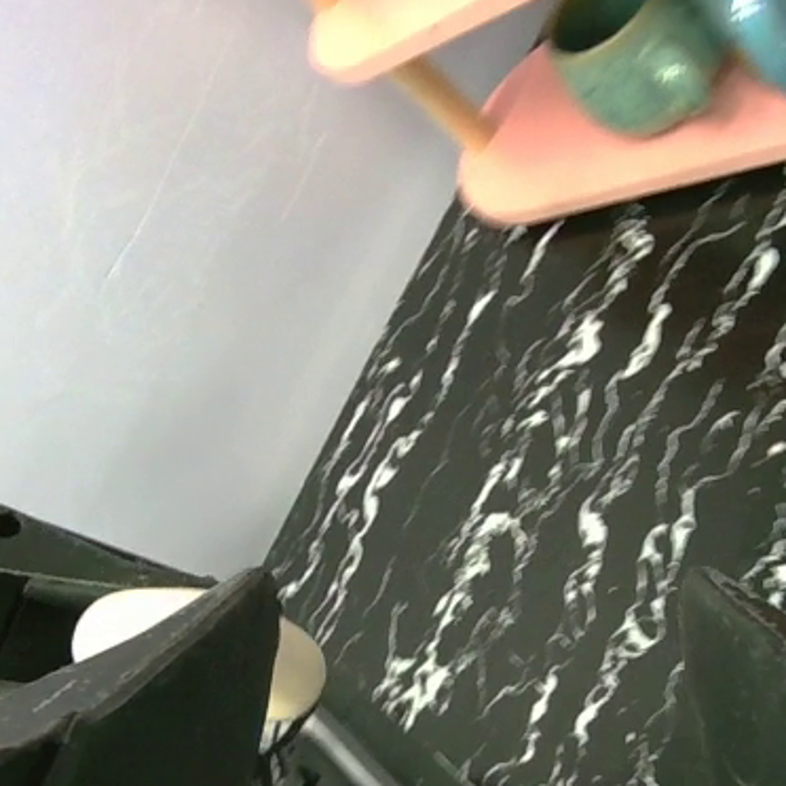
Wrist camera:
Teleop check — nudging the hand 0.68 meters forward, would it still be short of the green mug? No
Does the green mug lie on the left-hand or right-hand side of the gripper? Right
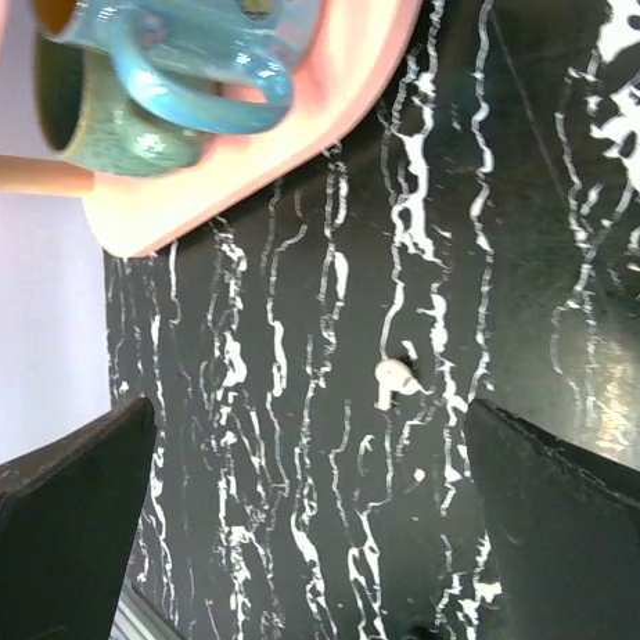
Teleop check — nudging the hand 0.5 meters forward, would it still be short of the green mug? No
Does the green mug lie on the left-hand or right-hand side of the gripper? Left
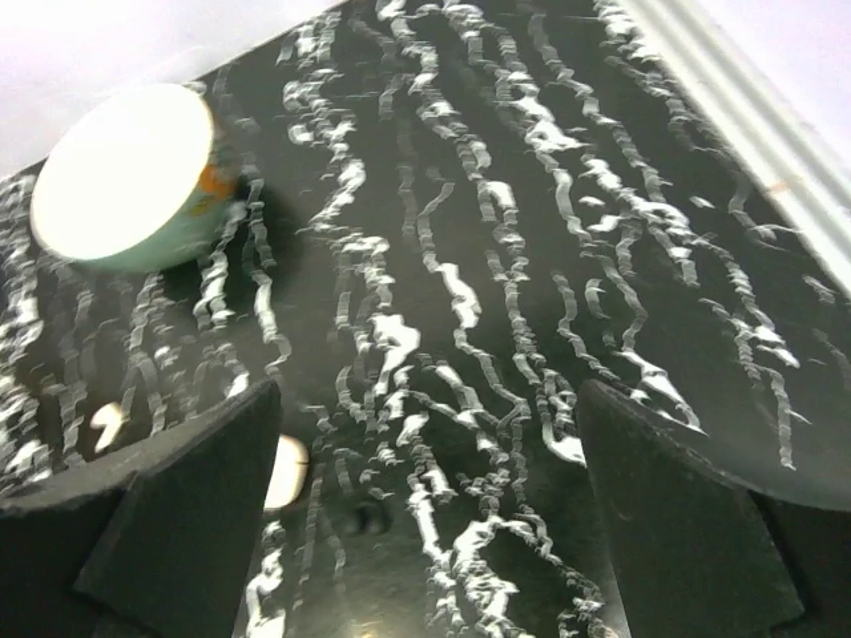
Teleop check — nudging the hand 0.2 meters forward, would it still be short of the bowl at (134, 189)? Yes
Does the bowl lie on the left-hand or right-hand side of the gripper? Left
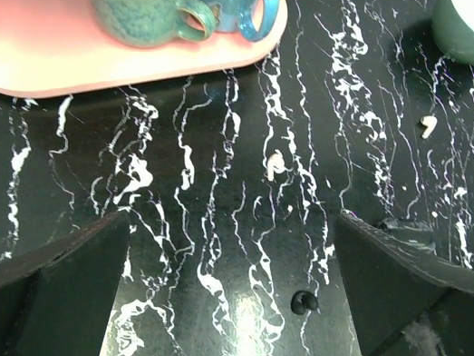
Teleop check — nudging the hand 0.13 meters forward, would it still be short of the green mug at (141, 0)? Yes
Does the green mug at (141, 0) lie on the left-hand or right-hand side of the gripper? Left
